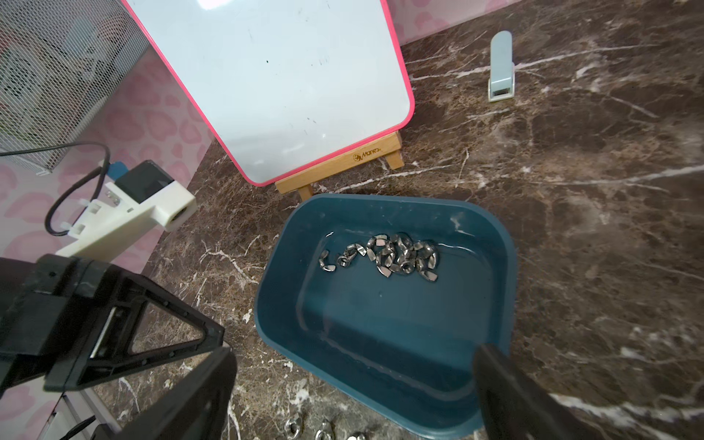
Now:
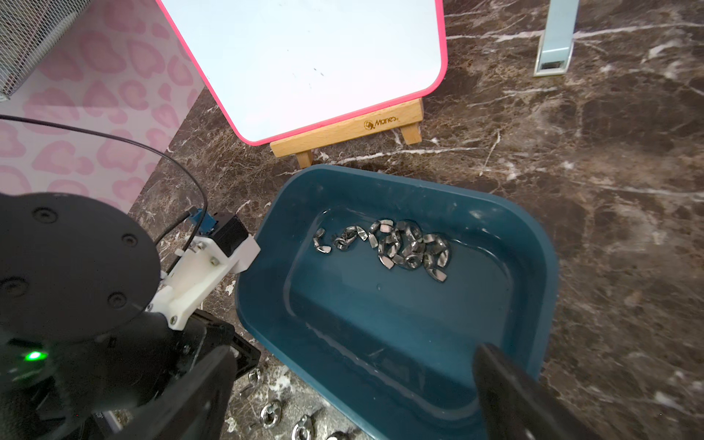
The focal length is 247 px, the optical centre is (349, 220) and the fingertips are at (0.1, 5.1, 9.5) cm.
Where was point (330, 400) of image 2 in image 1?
[353, 396]
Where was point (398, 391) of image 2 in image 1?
[405, 383]
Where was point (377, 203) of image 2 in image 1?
[372, 222]
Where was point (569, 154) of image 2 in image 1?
[526, 160]
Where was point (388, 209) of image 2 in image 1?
[381, 225]
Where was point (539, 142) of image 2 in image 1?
[501, 154]
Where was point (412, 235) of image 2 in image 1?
[404, 245]
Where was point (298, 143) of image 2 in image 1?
[298, 179]
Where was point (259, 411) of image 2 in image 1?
[282, 426]
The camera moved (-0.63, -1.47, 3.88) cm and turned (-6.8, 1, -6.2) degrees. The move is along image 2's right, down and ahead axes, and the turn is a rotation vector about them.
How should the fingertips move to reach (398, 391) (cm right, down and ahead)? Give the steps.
In image 1: (405, 383)
Lens distortion: small
Corrected for the turn = (405, 383) rotated by (6.8, -1, 6.2) degrees = (382, 348)
Parallax in y = 348 - 391 = -43 px
Pixels from centre = 348 - 220 = 128 px
Depth = (focal length · move down - pixels from centre · move ahead) / parallax = (247 · (-1.47) - 128 · 3.88) / (-43) = (-363.09 - 496.64) / (-43) = -859.73 / (-43) = 20.0 cm
Right of the camera ≈ 4.0 cm
Down from the camera ≈ 12.9 cm
Offset = (right, down, depth) - fingertips = (4.0, 12.9, 20.0) - (0.1, 5.1, 9.5) = (3.9, 7.8, 10.5) cm
Between the fingers? no
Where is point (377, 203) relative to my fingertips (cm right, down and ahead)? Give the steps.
In image 1: (372, 222)
Lens distortion: small
Corrected for the turn = (372, 222) rotated by (6.8, -1, 6.2) degrees = (369, 195)
Parallax in x = 369 - 377 = -8 px, too small to triangulate
Depth ≈ 26.0 cm
Right of the camera = (x - centre x) · depth / focal length = (377 - 349) · 26.0 / 247 = 2.9 cm
Down from the camera = (y - centre y) · depth / focal length = (203 - 220) · 26.0 / 247 = -1.8 cm
Offset = (right, down, depth) - fingertips = (2.9, -1.8, 26.0) - (0.1, 5.1, 9.5) = (2.8, -6.9, 16.5) cm
Between the fingers? no
